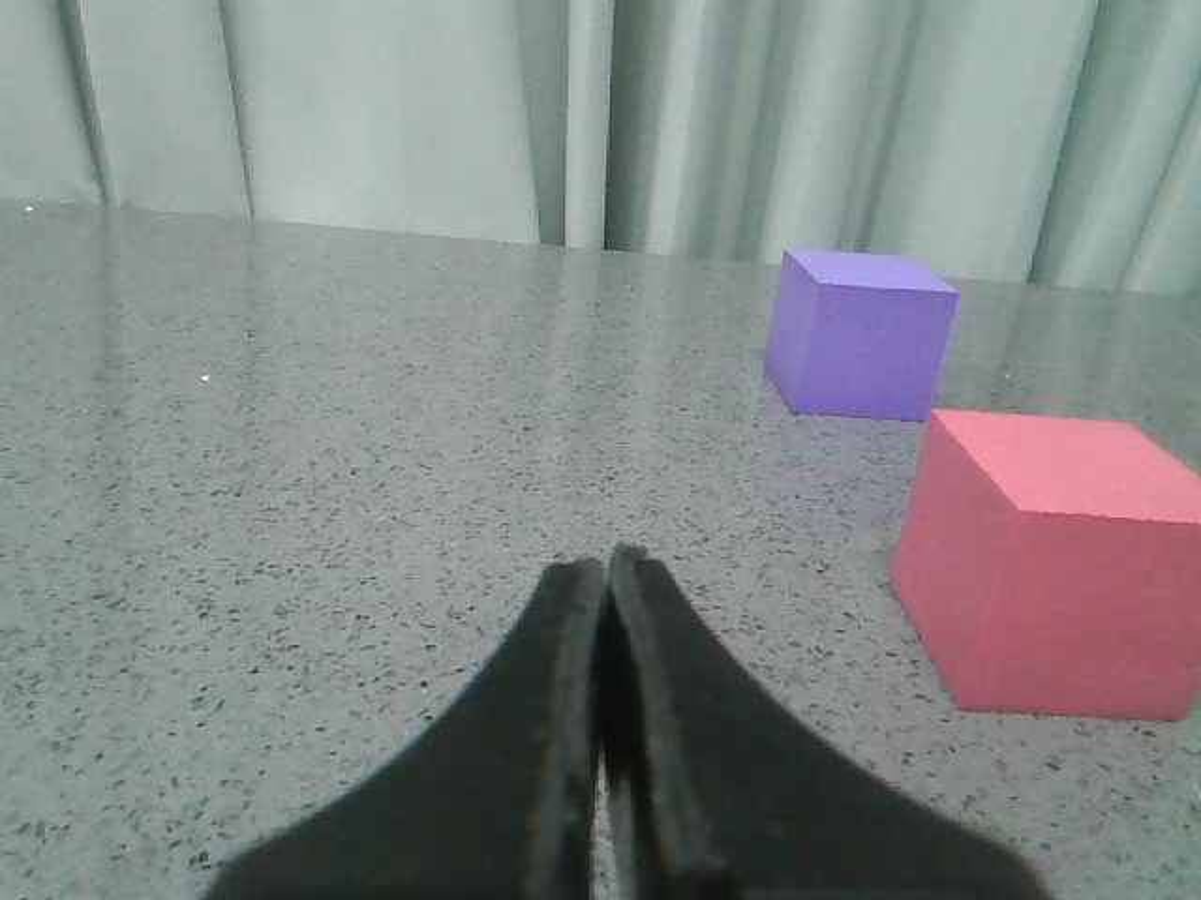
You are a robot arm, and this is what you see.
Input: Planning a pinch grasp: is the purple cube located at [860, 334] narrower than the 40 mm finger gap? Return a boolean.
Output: false
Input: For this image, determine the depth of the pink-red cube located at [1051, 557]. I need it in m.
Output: 0.218 m
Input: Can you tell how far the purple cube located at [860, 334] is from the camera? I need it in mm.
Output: 390 mm
